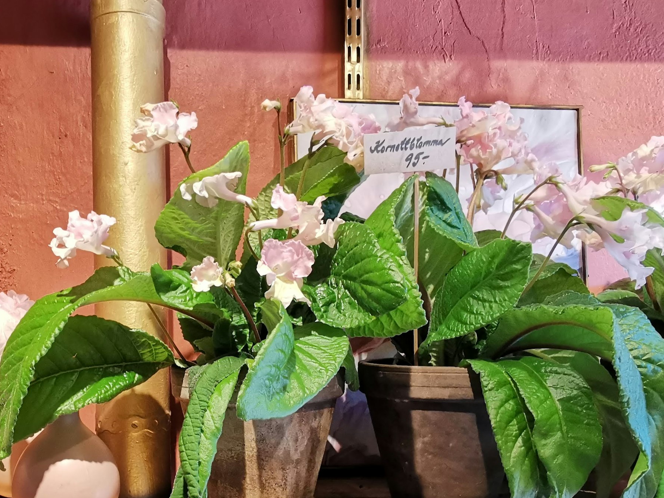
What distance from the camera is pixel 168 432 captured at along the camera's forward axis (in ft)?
2.48

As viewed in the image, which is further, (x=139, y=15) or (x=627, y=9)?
(x=627, y=9)

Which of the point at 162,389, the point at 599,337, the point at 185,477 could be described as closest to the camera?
the point at 185,477

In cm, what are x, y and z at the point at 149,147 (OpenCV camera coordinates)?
(-19, -10, 66)

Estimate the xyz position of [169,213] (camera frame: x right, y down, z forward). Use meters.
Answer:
(-0.17, -0.03, 0.63)

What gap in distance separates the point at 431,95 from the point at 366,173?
1.59 feet

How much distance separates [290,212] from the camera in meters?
0.56

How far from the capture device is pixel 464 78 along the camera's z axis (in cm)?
115

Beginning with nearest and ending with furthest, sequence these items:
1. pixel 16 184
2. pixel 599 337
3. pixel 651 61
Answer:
pixel 599 337, pixel 16 184, pixel 651 61

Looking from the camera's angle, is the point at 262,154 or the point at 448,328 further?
the point at 262,154

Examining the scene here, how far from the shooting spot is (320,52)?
1.09 m

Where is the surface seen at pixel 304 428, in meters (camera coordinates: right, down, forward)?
(-0.03, 0.19, 0.62)

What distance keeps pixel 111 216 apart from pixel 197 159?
0.84ft

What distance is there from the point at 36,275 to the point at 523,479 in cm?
75

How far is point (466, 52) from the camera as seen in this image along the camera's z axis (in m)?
1.16

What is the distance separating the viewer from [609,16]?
1.23m

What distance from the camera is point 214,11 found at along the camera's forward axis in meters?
1.07

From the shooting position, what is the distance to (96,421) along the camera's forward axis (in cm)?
78

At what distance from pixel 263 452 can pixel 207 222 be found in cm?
24

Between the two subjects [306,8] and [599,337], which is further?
[306,8]

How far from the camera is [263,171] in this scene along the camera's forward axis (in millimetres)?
1045

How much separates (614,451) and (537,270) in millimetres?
200

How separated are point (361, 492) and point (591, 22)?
3.00ft
